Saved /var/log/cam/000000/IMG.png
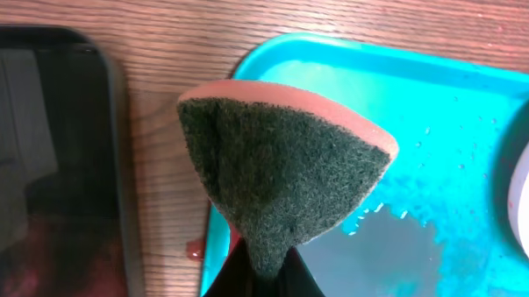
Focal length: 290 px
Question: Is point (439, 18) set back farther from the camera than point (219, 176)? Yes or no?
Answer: Yes.

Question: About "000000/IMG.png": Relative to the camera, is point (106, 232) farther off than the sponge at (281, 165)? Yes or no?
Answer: Yes.

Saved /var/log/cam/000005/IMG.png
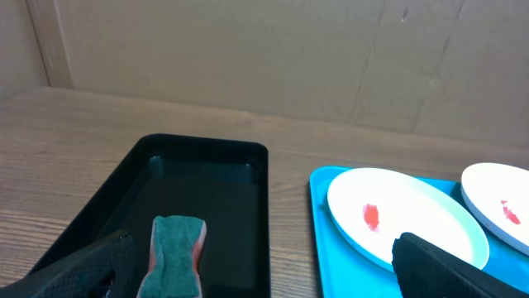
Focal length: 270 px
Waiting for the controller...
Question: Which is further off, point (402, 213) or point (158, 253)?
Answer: Point (402, 213).

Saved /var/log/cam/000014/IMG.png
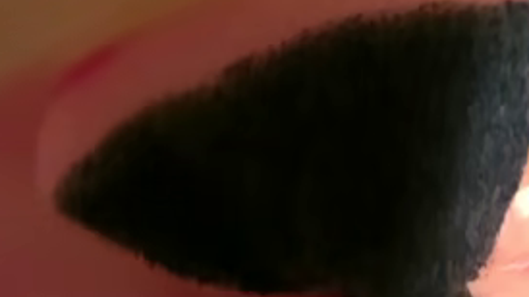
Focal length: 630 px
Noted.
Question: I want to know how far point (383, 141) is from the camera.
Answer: 0.066m.

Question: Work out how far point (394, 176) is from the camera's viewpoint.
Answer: 0.068m.

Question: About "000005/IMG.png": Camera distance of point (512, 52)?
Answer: 0.535m.

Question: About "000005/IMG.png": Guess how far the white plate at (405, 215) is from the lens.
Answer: 0.361m.

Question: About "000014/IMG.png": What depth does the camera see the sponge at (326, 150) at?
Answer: 0.068m.

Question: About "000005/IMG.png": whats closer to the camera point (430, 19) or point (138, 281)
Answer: Point (138, 281).

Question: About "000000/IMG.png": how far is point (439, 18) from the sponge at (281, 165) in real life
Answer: 0.209m.

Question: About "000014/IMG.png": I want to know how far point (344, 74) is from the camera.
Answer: 0.066m.

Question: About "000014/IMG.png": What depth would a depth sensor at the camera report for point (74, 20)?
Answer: 0.083m.

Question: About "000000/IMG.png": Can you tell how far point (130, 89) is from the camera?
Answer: 0.197m.

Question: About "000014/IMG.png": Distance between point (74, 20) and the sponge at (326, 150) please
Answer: 0.037m.

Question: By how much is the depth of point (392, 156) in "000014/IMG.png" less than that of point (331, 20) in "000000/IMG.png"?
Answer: 0.133m.

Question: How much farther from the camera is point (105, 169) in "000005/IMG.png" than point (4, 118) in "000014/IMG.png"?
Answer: 0.303m.

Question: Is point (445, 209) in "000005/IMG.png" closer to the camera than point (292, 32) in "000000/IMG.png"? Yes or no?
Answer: No.

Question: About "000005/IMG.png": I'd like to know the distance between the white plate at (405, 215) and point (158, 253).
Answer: 0.311m.

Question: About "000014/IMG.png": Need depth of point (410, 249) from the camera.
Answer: 0.070m.

